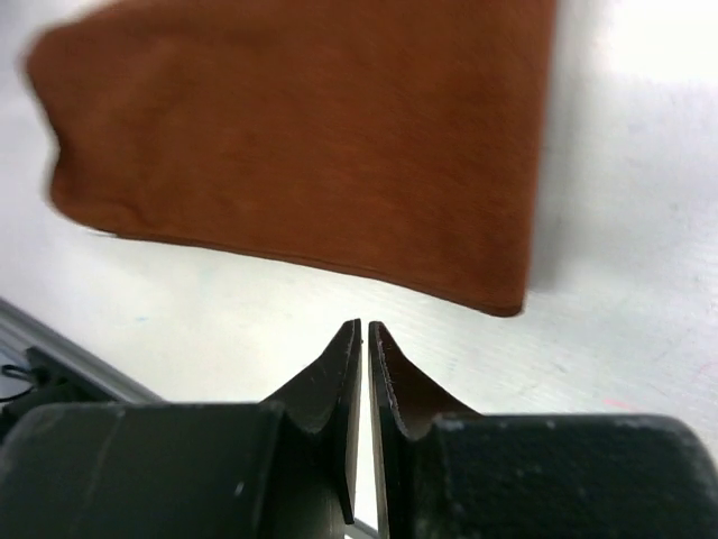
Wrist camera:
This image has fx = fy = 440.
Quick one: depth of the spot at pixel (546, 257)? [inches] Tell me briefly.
The depth is 7.4in.
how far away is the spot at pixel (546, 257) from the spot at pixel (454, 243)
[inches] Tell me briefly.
Approximately 1.6in.
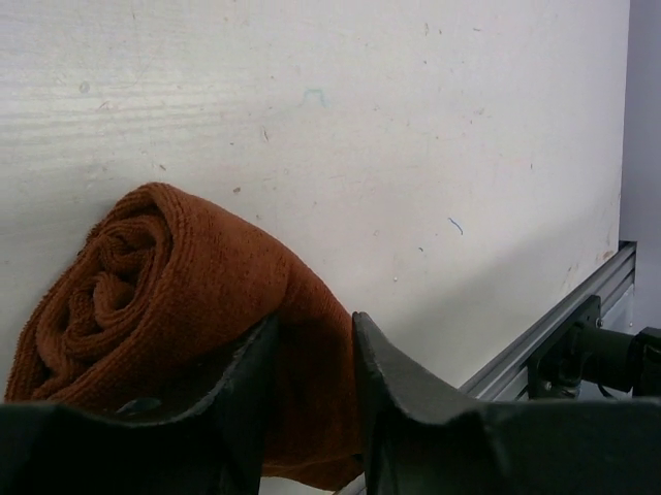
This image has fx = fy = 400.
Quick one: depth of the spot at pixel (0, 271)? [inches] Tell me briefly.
The depth is 4.9in.
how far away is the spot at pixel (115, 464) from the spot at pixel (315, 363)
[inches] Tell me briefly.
Approximately 4.5in.
